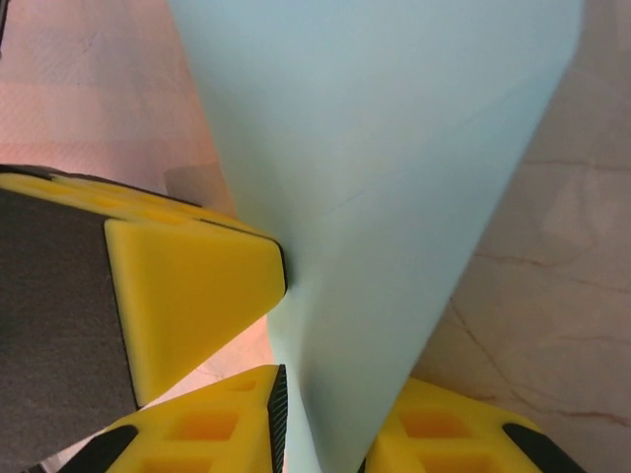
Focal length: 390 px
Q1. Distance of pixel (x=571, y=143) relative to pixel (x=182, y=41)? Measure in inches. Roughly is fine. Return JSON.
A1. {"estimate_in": 4}

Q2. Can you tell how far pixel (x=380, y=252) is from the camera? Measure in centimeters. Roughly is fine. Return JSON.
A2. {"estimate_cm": 8}

